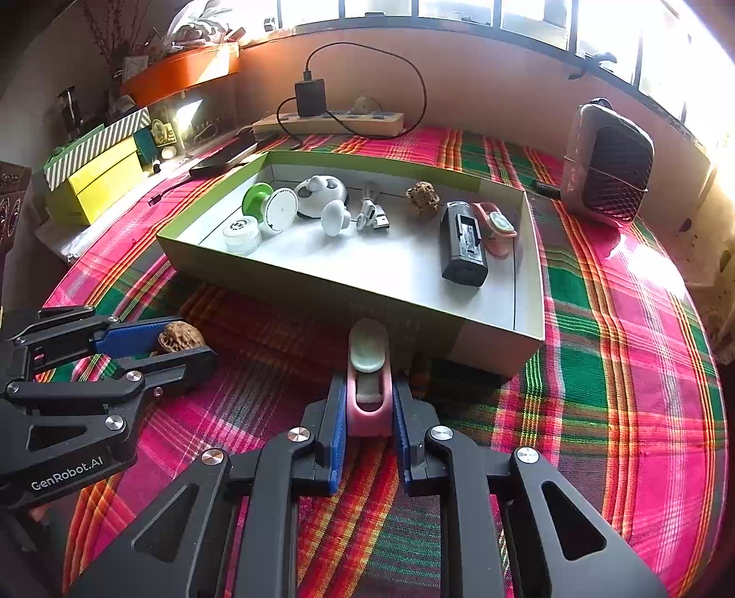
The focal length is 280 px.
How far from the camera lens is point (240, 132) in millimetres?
443

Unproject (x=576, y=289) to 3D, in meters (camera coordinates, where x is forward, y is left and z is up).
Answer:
(0.167, -0.157, 0.014)

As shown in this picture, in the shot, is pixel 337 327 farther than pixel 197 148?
No

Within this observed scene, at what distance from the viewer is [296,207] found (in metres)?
0.203

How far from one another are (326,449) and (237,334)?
100 millimetres

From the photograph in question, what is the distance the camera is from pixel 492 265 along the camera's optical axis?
0.582 feet

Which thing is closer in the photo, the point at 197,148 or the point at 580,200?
the point at 580,200

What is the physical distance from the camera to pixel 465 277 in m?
0.160

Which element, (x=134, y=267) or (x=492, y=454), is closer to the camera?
(x=492, y=454)

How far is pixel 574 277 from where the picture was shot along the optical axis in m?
0.174

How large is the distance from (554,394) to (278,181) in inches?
11.51

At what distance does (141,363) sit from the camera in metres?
0.090

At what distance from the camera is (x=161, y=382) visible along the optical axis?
0.305 ft

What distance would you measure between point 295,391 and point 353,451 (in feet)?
0.129

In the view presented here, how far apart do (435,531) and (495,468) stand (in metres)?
0.050

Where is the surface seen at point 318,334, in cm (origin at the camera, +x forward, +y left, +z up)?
(14.7, 2.5, -1.3)

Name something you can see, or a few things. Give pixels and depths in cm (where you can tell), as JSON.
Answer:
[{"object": "pink clip", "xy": [368, 392], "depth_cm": 10.7}, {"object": "small mesh-fronted heater", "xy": [606, 160]}]

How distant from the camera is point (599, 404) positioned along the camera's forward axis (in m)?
0.112
